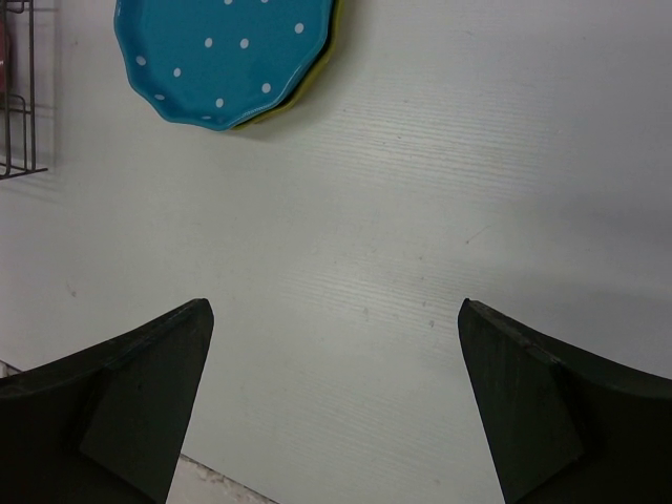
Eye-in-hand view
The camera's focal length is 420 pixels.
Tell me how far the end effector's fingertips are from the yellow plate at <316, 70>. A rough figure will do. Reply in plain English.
From the end effector fingertips to the yellow plate at <316, 70> it is 22 centimeters.
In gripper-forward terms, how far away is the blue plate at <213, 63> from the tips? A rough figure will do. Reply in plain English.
The axial distance from the jaws to the blue plate at <213, 63> is 24 centimeters.
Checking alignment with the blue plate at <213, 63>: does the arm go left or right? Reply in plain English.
Horizontally, the blue plate at <213, 63> is offset from the gripper to the left.
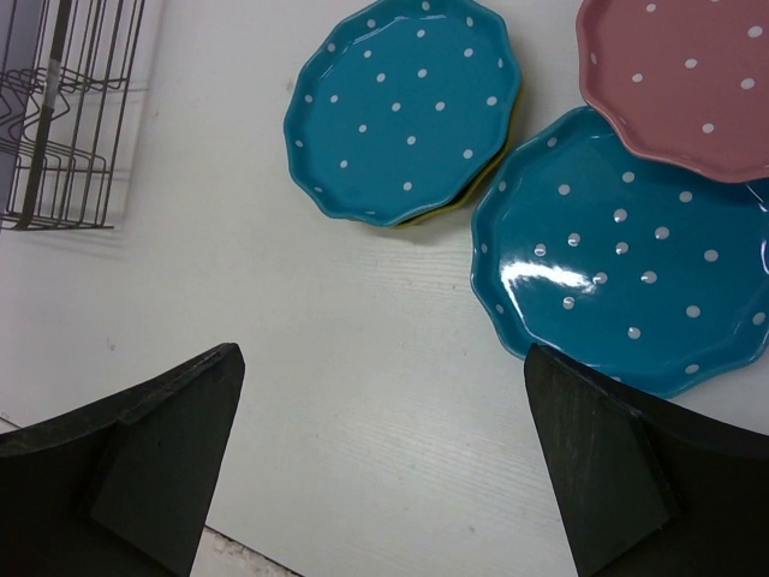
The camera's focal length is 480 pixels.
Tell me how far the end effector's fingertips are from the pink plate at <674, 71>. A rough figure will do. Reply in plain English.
From the end effector fingertips to the pink plate at <674, 71> it is 27 centimeters.
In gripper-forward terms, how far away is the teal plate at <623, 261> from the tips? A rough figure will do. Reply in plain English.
The axial distance from the jaws to the teal plate at <623, 261> is 14 centimeters.
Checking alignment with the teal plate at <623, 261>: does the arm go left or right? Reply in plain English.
Horizontally, the teal plate at <623, 261> is offset from the gripper to the right.
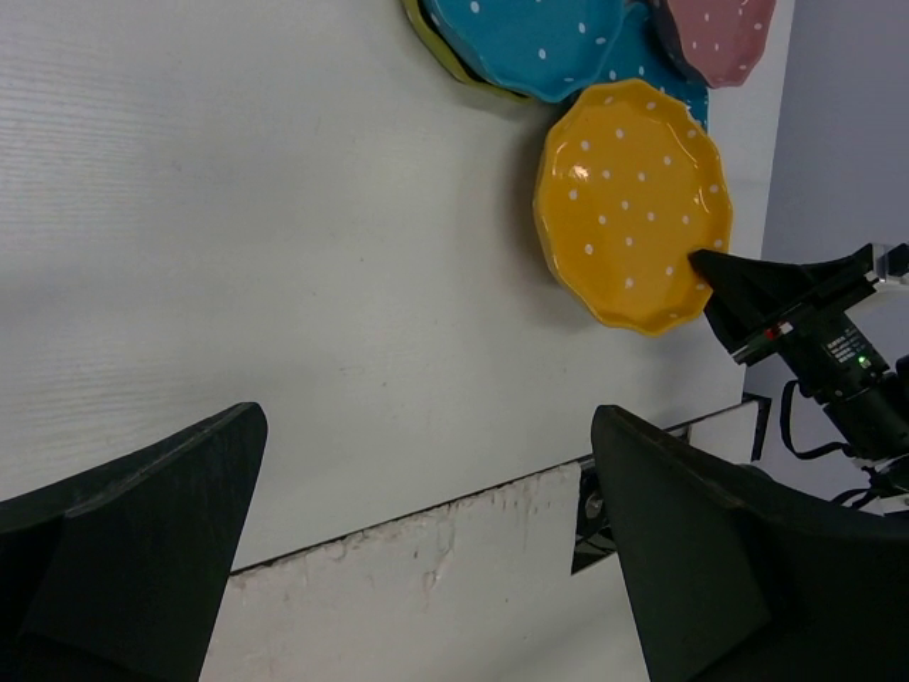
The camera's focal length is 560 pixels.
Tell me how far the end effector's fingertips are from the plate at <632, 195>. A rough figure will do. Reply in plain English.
From the end effector fingertips to the plate at <632, 195> it is 35 centimeters.
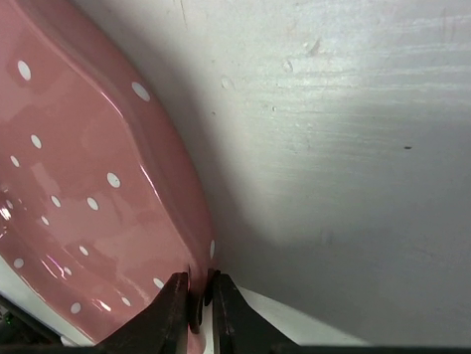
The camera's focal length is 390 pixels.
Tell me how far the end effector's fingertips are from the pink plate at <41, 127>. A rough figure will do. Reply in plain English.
From the end effector fingertips to the pink plate it is 9 centimeters.
